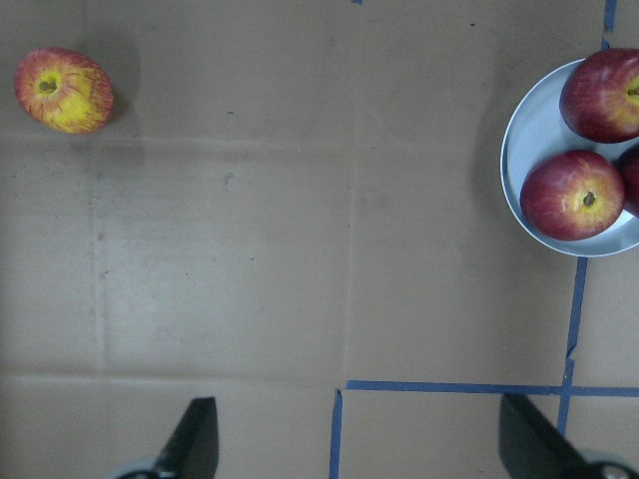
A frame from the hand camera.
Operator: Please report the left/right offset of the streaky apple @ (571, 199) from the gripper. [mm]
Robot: That's 195 mm to the right.
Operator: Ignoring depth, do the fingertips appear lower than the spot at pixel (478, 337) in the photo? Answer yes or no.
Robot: Yes.
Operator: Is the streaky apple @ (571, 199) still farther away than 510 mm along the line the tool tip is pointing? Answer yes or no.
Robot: no
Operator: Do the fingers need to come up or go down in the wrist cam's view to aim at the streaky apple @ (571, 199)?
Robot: In the picture, up.
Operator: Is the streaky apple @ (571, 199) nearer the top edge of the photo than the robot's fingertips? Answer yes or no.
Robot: Yes.
